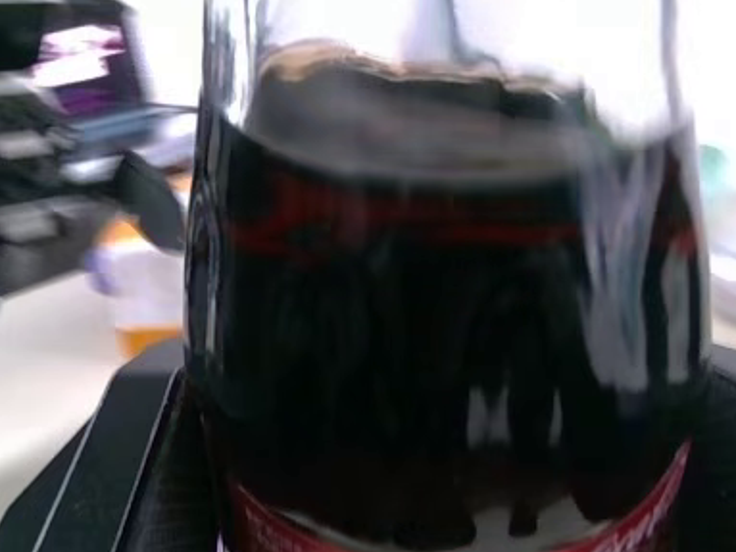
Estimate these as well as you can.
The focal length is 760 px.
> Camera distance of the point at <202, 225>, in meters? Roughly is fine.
Around 0.07 meters.
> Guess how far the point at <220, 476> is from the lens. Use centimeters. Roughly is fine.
It's about 7 centimeters away.
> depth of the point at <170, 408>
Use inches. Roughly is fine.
Its depth is about 3 inches.
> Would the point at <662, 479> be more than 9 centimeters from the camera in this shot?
No.
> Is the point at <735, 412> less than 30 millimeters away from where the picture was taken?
No.
